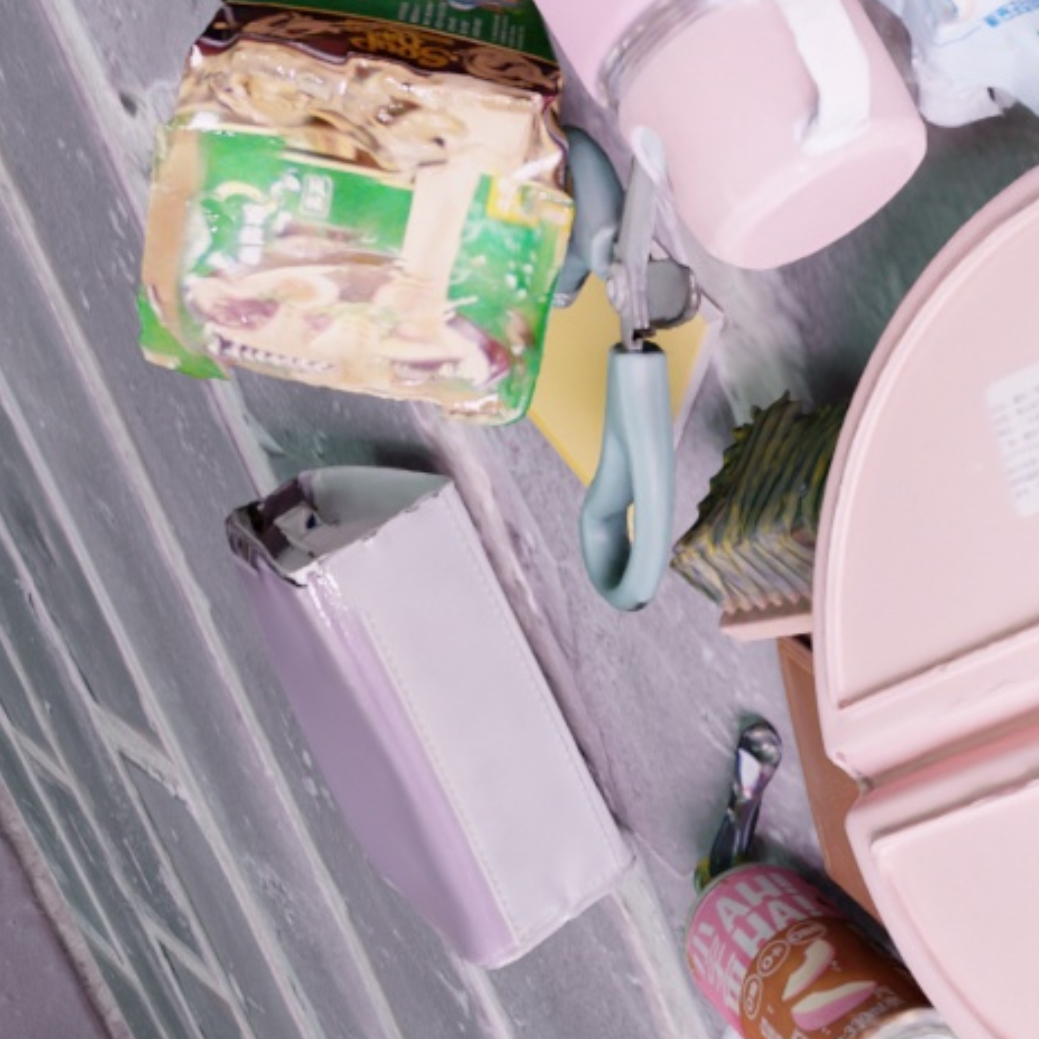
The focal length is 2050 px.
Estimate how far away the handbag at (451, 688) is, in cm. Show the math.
Edge pixels: (312, 469), (537, 947)
Physical size parallel to the image plane ≈ 23.0 cm
Apparent size = sqrt((537 - 312)^2 + (947 - 469)^2) = 528 px
Distance = focal length * physical size / apparent size = 2050 * 23.0 / 528 = 89.3 cm
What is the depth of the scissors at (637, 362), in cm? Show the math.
Edge pixels: (600, 146), (622, 610)
Physical size parallel to the image plane ≈ 13.4 cm
Apparent size = sqrt((622 - 600)^2 + (610 - 146)^2) = 465 px
Distance = focal length * physical size / apparent size = 2050 * 13.4 / 465 = 59.1 cm
